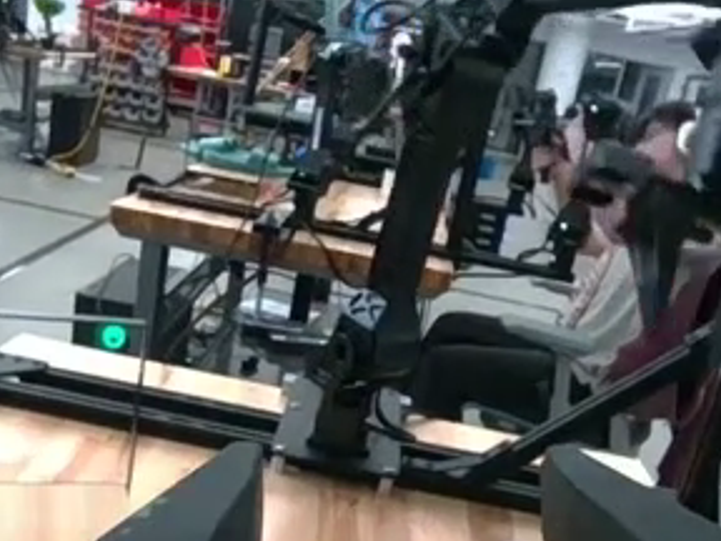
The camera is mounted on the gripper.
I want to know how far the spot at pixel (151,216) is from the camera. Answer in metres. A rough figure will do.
That's 1.82 m.

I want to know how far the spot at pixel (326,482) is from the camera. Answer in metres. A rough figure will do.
That's 0.78 m.

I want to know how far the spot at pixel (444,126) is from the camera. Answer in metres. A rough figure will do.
That's 0.74 m.

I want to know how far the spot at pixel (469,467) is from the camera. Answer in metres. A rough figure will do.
That's 0.80 m.

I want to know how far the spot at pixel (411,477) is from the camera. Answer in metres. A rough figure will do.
That's 0.80 m.

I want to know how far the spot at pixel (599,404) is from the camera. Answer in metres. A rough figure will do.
That's 0.76 m.

